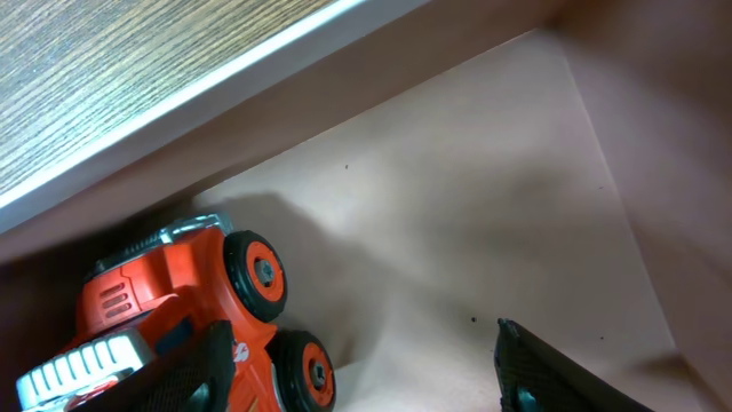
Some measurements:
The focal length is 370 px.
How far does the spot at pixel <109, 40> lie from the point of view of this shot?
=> about 144mm
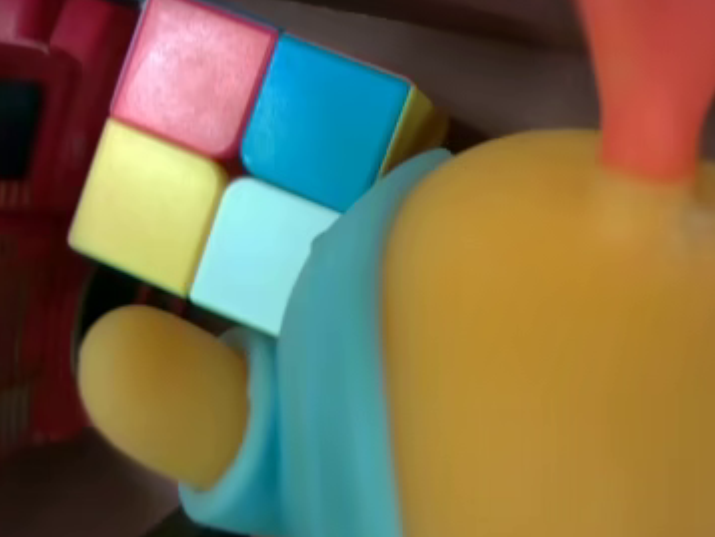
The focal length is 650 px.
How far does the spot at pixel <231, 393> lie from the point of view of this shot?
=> about 78mm
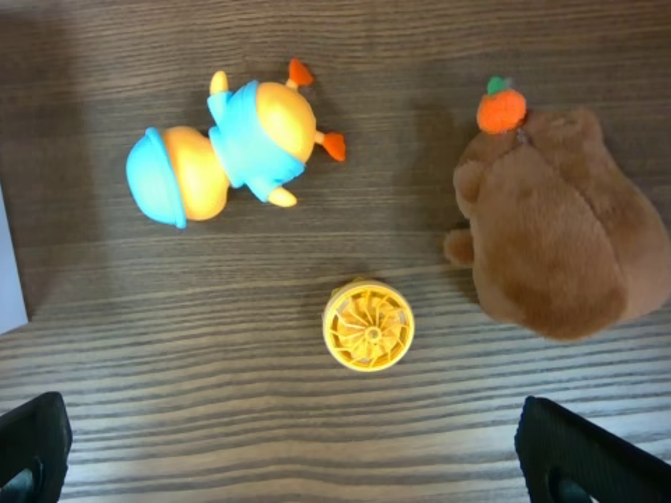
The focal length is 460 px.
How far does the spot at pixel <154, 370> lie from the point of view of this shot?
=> about 271mm
